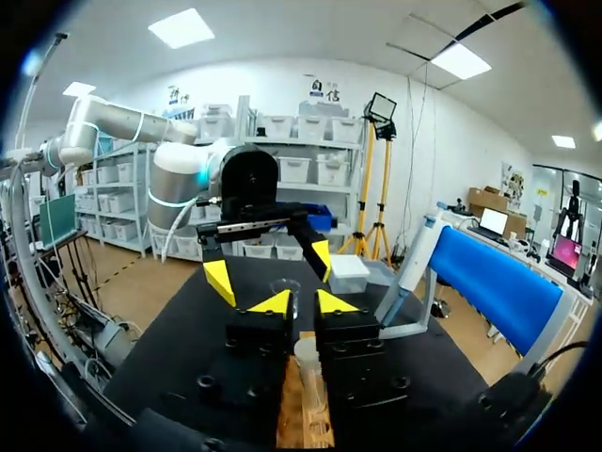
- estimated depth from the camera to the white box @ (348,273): 521 mm
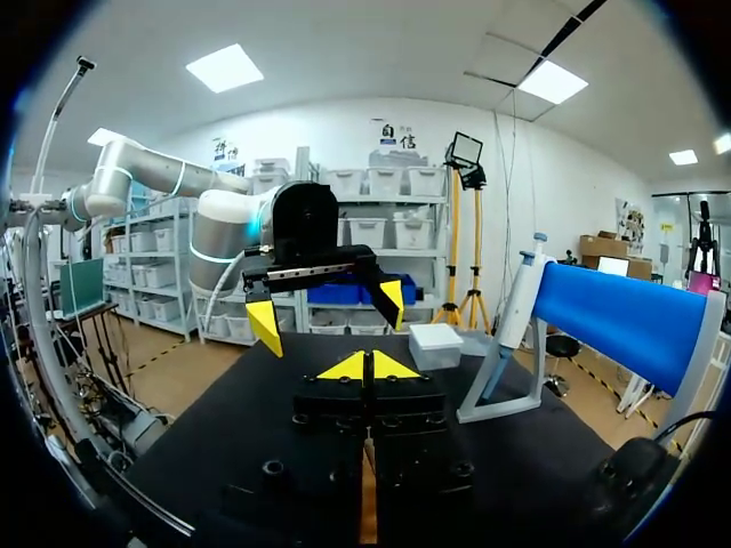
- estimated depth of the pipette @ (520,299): 242 mm
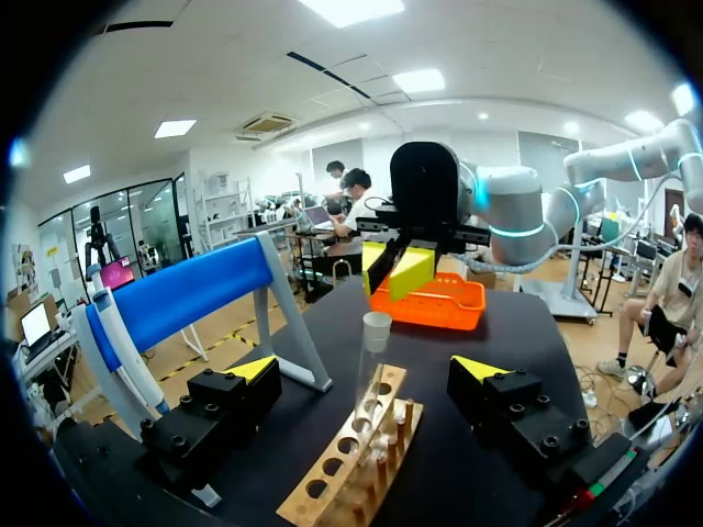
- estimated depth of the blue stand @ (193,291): 217 mm
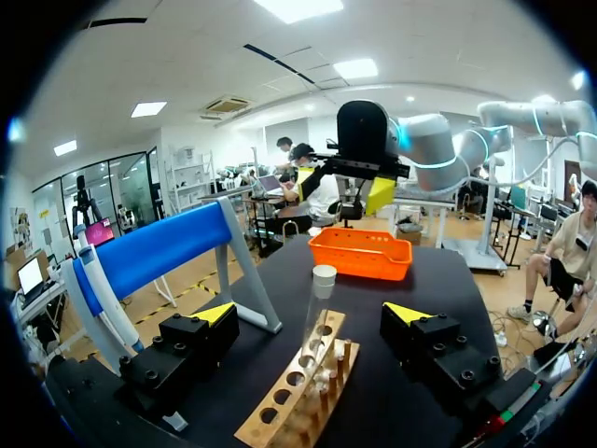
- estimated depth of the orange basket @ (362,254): 499 mm
